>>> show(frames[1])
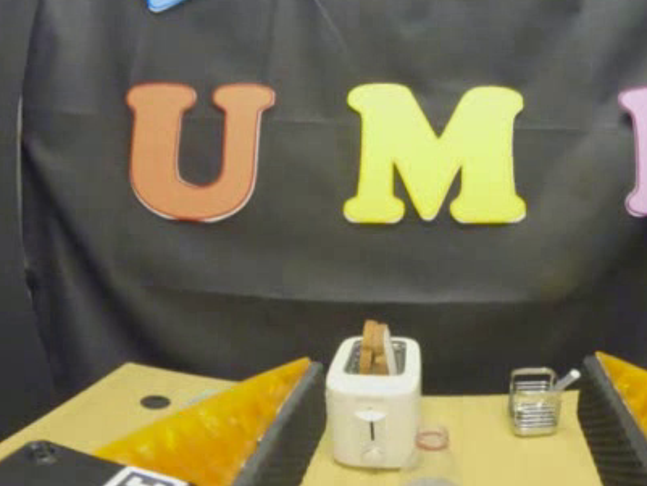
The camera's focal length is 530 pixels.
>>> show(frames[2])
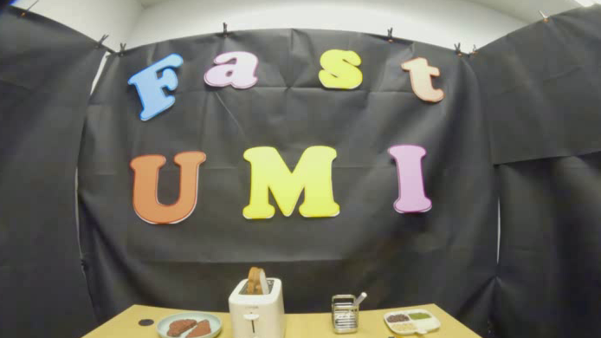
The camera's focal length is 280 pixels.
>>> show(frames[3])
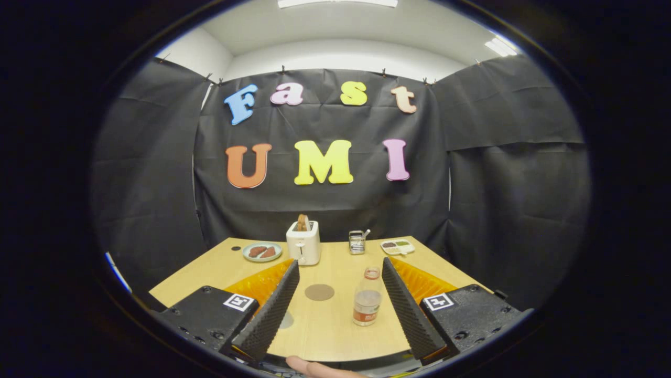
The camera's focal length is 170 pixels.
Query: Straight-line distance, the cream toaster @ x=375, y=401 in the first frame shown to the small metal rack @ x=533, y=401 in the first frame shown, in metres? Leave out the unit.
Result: 0.27
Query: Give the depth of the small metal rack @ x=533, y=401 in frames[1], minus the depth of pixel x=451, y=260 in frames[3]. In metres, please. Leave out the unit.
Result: -0.27
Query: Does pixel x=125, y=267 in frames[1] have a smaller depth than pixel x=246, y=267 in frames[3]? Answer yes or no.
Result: no
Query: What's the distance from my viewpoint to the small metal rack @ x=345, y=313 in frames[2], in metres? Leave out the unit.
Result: 0.66
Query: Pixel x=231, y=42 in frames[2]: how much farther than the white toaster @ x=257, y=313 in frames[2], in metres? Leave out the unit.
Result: 0.69
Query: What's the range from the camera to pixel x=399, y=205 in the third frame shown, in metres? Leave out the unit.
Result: 1.03
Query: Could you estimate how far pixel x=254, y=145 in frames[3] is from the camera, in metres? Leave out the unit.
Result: 0.96
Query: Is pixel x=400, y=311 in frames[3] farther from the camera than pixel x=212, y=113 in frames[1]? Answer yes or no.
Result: no
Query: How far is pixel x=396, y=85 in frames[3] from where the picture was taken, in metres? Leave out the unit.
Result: 1.04
